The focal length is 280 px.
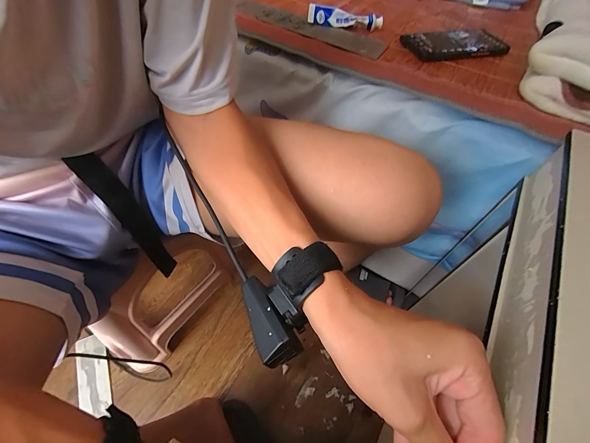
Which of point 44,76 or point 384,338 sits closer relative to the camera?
point 384,338

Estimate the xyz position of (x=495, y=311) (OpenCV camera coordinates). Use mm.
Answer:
(177, 79, 251)

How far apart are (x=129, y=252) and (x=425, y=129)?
0.46m

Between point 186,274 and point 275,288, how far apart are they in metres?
0.62

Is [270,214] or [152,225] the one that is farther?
[152,225]

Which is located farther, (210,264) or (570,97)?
(210,264)

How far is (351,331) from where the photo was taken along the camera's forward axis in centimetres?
17.9

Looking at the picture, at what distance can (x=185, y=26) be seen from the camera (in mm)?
219

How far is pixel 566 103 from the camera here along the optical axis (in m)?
0.35

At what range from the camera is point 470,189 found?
0.40m

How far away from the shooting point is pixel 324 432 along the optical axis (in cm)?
59.0

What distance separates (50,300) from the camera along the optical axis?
0.967 ft

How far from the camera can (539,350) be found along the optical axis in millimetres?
178

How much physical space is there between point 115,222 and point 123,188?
43 mm

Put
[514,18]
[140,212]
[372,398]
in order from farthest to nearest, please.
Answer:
1. [514,18]
2. [140,212]
3. [372,398]

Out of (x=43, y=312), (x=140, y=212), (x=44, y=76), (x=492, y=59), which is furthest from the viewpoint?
(x=492, y=59)

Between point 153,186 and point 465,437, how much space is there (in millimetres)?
388

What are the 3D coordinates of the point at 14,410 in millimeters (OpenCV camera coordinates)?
(-164, 110, 165)

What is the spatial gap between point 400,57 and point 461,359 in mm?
435

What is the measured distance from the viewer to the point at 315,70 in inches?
17.01

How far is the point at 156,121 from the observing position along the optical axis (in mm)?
353

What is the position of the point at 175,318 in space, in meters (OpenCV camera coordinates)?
(-0.260, 0.210, 0.616)

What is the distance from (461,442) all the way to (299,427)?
1.702ft
